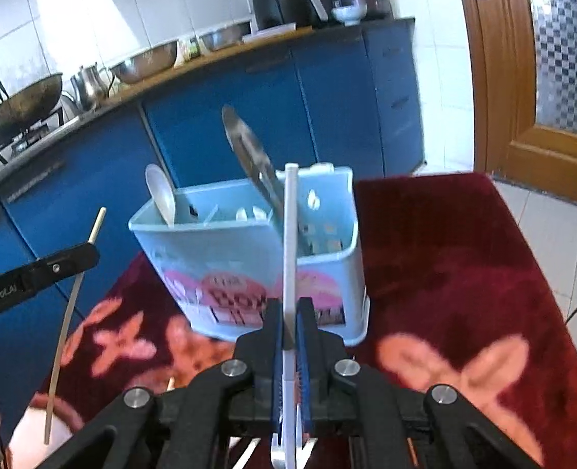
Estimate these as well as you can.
**How far is the blue caddy located at column 234, row 261 beyond the white-handled utensil located at column 289, row 261 as seen from the camera?**
100 mm.

**Point column 381, row 362 vs point column 536, row 130: is the first one farther from the camera?**
No.

**which is deeper point column 286, row 144 or point column 127, row 232**
Point column 286, row 144.

**How far is point column 309, row 162 from me, looking through this camera?**
1016 mm.

**Is point column 249, row 169 nearer than 480 mm to the camera or not?**
Yes.

**Depth estimate for point column 270, row 185, please.**
249 mm.

